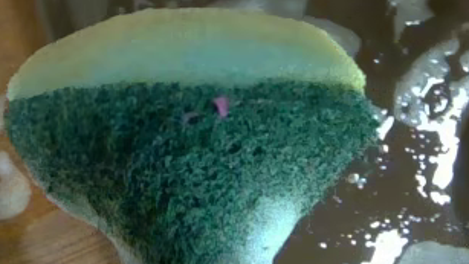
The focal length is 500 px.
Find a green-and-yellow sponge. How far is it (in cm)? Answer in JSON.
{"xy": [191, 147], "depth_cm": 7.2}
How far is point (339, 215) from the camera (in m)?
0.300
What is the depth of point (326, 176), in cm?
8.0
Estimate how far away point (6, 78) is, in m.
0.252
